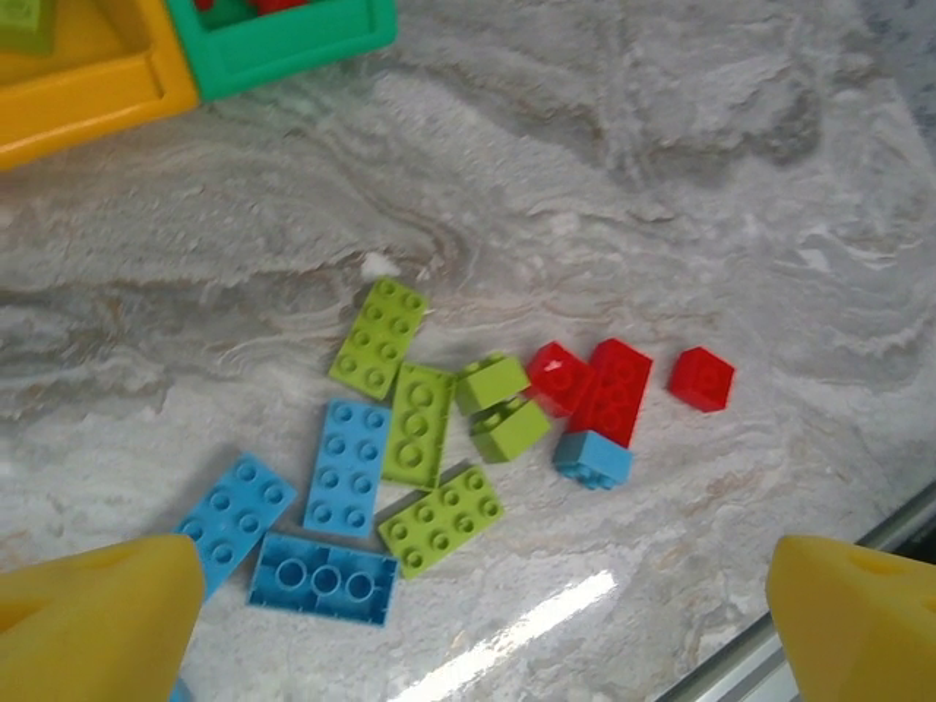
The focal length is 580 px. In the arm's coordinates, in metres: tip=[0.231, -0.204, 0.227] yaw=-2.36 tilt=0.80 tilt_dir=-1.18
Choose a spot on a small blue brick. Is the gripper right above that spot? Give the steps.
Small blue brick: at (342, 493)
Where the gripper would land: (333, 533)
Offset right in the image ≈ 0.003 m
Offset up in the image ≈ 0.018 m
Image right, in the arm's axes = (cos(yaw), sin(yaw)) = (cos(-2.36), sin(-2.36)) = (-0.710, -0.704)
Image up, in the arm's axes = (-sin(yaw), cos(yaw)) = (0.704, -0.710)
Move = offset right * image right + offset up * image up = 0.003 * (-0.710, -0.704) + 0.018 * (0.704, -0.710) = (0.011, -0.015) m
New position = tip + move = (0.231, -0.204) + (0.011, -0.015) = (0.242, -0.219) m
Distance to move = sqrt(0.011^2 + (-0.015)^2) = 0.019 m
Lined up (within 0.02 m)? 0.019 < 0.02, so yes
